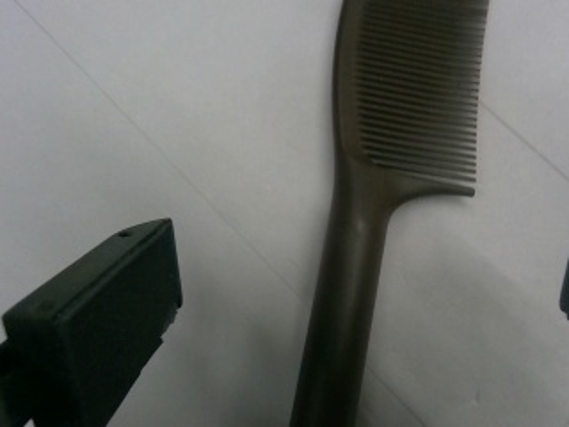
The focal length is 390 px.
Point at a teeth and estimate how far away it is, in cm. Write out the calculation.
Pixel: (418, 48)
Opposite edges: (357, 84), (478, 93)
Span in the image = sqrt((478 - 357)^2 + (93 - 84)^2) = 121 px
True span ≈ 4.3 cm
Depth = focal length * true span / span in the image = 390 * 4.3 / 121 = 13.9 cm
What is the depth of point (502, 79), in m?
0.14
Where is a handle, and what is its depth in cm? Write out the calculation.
Pixel: (329, 379)
Opposite edges: (314, 303), (372, 313)
Span in the image = sqrt((372 - 314)^2 + (313 - 303)^2) = 59 px
True span ≈ 1.8 cm
Depth = focal length * true span / span in the image = 390 * 1.8 / 59 = 11.9 cm
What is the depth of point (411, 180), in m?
0.12
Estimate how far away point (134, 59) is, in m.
0.14
